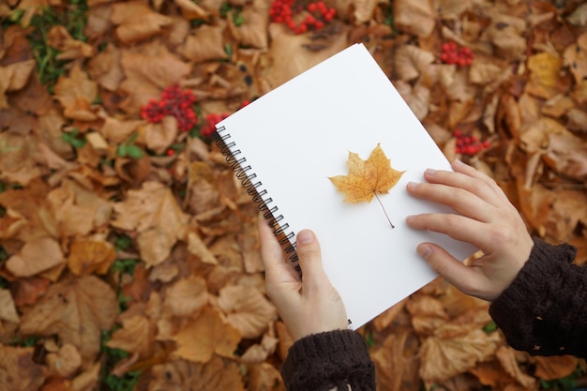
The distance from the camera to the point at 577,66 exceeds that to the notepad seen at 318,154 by 24 cm.
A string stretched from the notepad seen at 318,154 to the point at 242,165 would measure 7 cm.
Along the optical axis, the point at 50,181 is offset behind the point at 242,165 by 21 cm.
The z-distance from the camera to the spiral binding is 53 cm.
